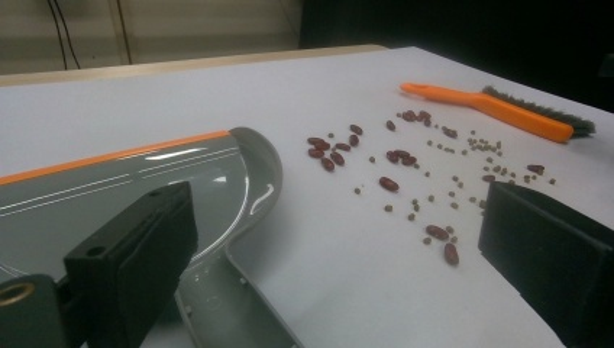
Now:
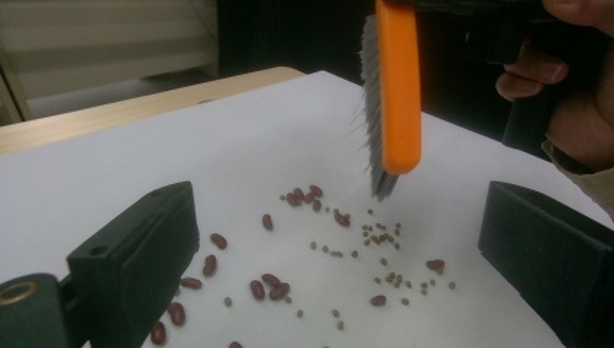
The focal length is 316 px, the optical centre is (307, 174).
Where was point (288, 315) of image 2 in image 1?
[418, 174]
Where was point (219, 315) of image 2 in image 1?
[367, 165]
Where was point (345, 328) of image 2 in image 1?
[463, 187]
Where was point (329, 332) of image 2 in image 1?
[452, 187]
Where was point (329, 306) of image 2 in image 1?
[449, 175]
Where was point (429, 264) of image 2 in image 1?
[529, 167]
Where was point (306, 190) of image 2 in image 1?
[417, 113]
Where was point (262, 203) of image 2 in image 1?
[382, 115]
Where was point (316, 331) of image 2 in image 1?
[441, 185]
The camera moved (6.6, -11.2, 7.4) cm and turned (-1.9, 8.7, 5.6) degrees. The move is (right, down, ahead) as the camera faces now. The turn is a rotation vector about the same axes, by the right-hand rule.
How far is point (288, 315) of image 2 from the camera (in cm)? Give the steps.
In image 1: (418, 174)
Lens distortion: small
With the camera's turn undone = (418, 174) rotated by (1.9, -8.7, -5.6) degrees = (366, 156)
Shift in y = 156 - 315 = -159 px
Pixels from centre = 156 - 174 = -18 px
Depth = (focal length * move down - pixels from centre * move ahead) / shift = (316 * (-11.2) - (-18) * 7.4) / (-159) = (-3539.2 - (-133.2)) / (-159) = -3406 / (-159) = 21.4 cm
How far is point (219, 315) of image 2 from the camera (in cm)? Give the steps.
In image 1: (367, 165)
Lens distortion: small
With the camera's turn undone = (367, 165) rotated by (1.9, -8.7, -5.6) degrees = (317, 151)
Shift in y = 151 - 315 = -164 px
Pixels from centre = 151 - 174 = -23 px
Depth = (focal length * move down - pixels from centre * move ahead) / shift = (316 * (-11.2) - (-23) * 7.4) / (-164) = (-3539.2 - (-170.2)) / (-164) = -3369 / (-164) = 20.5 cm
